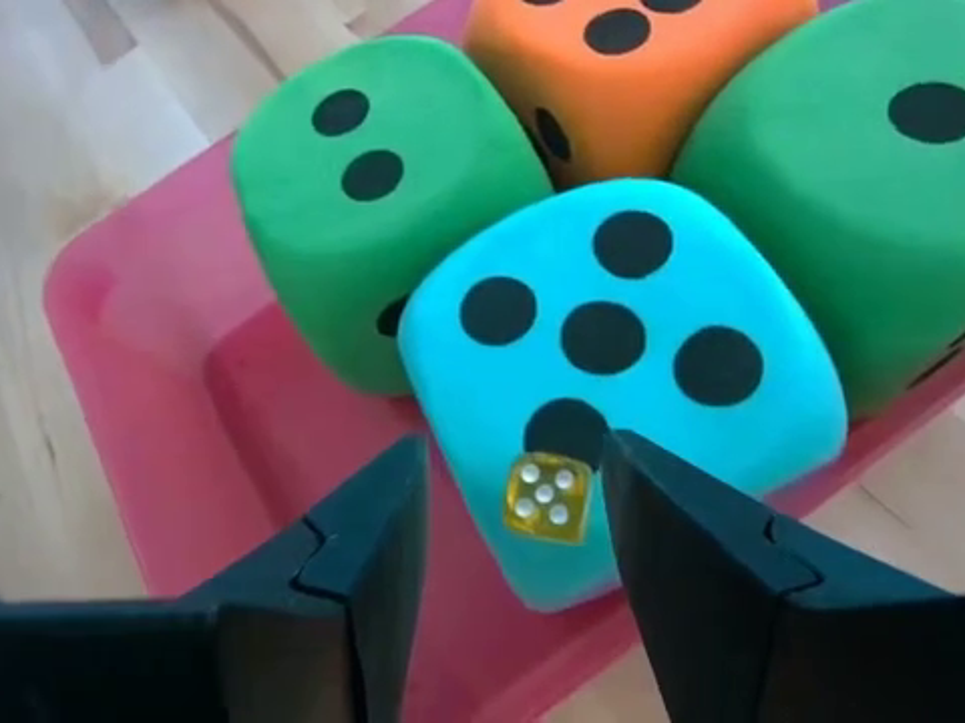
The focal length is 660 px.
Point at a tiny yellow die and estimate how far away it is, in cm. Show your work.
Location: (547, 489)
Opposite edges: (541, 540), (553, 454)
Size in the image = √((553 − 541)² + (540 − 454)²) = 87 px
Actual size ≈ 1.6 cm
Distance = focal length × actual size / size in the image = 660 × 1.6 / 87 = 12.1 cm
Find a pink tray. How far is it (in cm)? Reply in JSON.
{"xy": [232, 432], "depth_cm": 24.1}
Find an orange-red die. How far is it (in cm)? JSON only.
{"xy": [606, 69], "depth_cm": 16.4}
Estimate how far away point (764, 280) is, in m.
0.132
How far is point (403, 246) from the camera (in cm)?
15.9
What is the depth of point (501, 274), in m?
0.147
